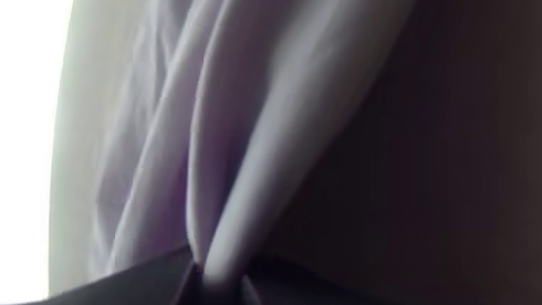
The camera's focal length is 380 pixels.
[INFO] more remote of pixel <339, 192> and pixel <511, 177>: pixel <339, 192>
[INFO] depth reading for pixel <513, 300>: 0.083 m
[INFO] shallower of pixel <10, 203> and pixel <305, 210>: pixel <305, 210>
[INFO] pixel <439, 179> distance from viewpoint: 0.101 m
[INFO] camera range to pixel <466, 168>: 0.097 m
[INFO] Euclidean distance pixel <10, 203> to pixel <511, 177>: 0.484 m
